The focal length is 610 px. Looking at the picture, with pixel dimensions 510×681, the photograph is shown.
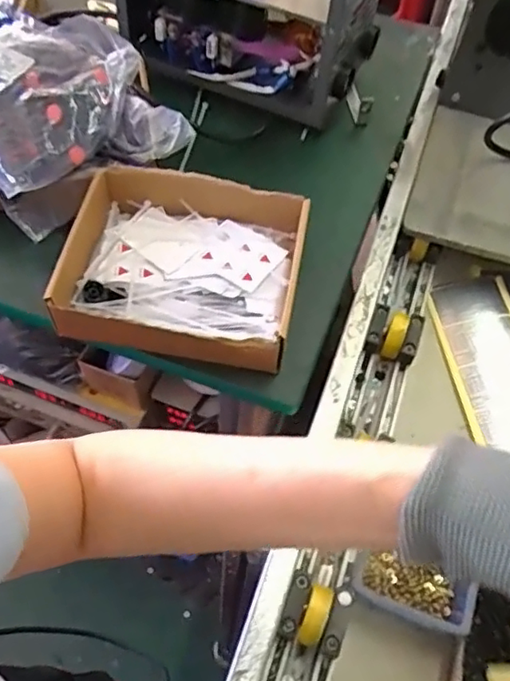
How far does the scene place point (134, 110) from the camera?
661mm

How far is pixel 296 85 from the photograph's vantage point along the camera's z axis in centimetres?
76.1

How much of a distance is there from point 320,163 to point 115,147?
0.787ft

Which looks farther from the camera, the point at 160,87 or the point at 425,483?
the point at 160,87

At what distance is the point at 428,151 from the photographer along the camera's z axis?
29.87 inches

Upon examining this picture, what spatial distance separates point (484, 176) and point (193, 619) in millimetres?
927

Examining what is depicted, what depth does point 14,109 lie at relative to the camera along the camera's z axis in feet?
1.869

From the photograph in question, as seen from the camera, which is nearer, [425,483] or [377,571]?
[425,483]

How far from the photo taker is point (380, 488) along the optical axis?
0.792ft

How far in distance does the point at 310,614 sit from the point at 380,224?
41.1 centimetres

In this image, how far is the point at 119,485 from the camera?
0.324 metres

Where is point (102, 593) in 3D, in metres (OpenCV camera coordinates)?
(-0.304, 0.504, 1.161)

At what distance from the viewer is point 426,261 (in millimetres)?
712

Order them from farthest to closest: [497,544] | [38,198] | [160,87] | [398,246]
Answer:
1. [160,87]
2. [398,246]
3. [38,198]
4. [497,544]

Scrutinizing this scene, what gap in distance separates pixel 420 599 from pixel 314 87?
56.7 cm

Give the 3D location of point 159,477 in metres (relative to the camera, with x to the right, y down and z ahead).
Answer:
(-0.051, 0.073, 0.315)

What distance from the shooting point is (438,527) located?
0.731 ft

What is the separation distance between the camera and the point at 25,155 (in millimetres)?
580

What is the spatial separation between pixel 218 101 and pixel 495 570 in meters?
0.696

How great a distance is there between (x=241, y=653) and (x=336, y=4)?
0.599 m

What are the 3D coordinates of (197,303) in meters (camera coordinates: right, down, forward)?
(-0.056, -0.034, 0.589)

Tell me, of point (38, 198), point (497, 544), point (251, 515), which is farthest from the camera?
point (38, 198)
